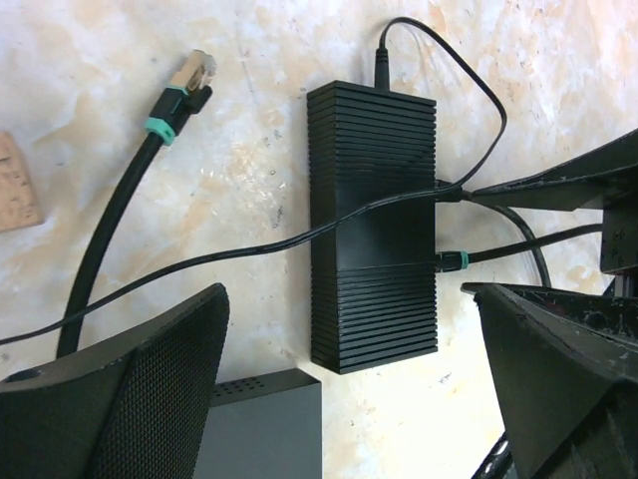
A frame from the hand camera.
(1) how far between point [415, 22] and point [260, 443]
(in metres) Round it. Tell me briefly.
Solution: roughly 0.24 meters
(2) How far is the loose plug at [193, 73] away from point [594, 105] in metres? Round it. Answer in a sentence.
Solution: The distance is about 0.35 meters.
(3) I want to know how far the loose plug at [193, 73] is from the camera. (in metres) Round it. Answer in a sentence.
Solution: The depth is 0.19 meters.
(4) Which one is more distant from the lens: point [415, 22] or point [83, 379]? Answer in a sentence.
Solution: I think point [415, 22].
